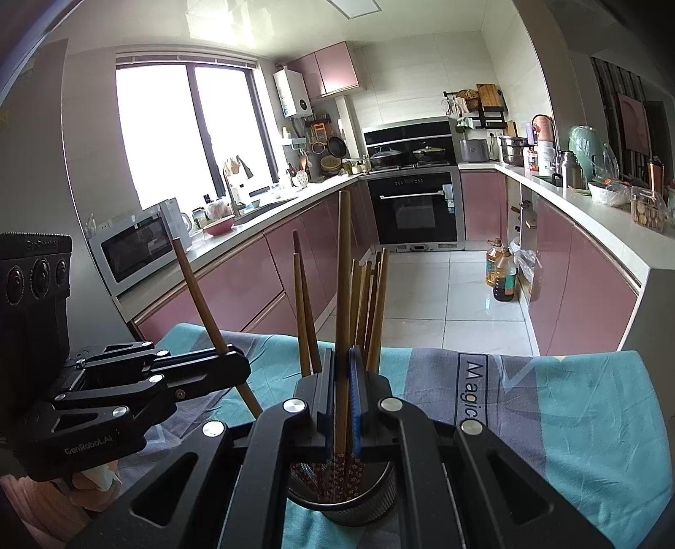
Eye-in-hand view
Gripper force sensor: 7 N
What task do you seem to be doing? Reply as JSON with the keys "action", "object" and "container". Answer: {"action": "handling with grippers", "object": "chopsticks", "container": "black mesh holder"}
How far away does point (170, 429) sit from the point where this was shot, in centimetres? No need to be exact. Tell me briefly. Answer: Close to 29 cm.
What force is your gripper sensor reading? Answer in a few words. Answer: It reads 7 N.
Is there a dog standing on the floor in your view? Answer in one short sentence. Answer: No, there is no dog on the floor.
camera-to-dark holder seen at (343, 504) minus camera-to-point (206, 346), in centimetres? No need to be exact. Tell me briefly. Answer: About -35 cm.
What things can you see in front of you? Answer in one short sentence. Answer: I can see chopsticks in a black mesh holder, a blue and grey cloth, black grippers, a microwave, an oven, pink cabinets, bottles and a window.
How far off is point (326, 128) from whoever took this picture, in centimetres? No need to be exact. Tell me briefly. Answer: 244 cm, roughly.
